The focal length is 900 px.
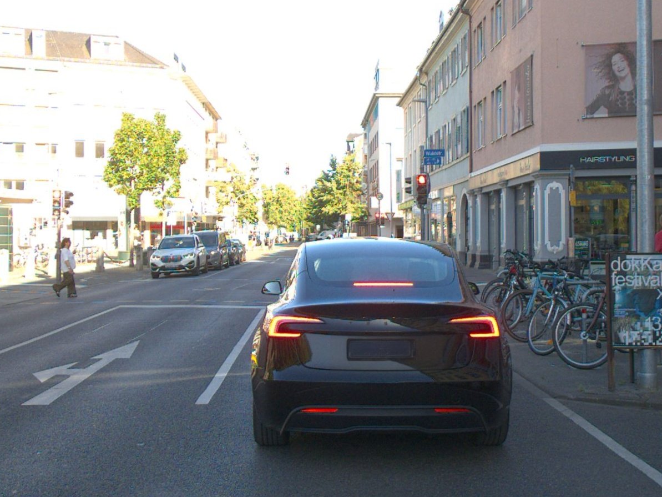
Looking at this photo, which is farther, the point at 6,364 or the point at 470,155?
the point at 470,155

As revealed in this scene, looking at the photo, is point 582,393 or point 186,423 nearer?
point 186,423

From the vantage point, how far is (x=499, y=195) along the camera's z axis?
35066 mm

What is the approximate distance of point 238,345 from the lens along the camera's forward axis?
12222 mm

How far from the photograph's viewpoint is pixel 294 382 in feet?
18.9

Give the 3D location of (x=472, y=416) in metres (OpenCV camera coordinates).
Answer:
(0.90, 1.02, 5.69)

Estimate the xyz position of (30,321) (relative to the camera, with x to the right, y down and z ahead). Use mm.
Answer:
(-5587, 1298, 16824)

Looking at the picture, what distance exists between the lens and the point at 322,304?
5.76m

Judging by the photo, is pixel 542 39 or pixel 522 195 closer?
pixel 542 39

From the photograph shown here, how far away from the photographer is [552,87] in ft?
88.9

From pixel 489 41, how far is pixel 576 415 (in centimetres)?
2959

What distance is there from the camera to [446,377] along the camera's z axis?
556 centimetres

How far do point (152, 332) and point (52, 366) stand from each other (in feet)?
10.9

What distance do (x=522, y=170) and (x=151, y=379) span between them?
2192 cm

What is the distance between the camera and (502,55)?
108 ft

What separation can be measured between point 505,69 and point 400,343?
2808 cm

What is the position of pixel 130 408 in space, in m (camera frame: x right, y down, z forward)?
(-1.76, 1.34, 7.93)

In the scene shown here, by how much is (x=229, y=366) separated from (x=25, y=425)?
3318 mm

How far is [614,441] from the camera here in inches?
257

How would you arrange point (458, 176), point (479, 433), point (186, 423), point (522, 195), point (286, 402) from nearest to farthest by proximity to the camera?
point (286, 402), point (479, 433), point (186, 423), point (522, 195), point (458, 176)

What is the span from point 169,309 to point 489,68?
2111 centimetres

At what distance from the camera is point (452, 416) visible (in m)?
5.61

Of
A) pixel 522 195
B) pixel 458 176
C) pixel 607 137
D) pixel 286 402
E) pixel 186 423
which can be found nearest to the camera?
pixel 286 402
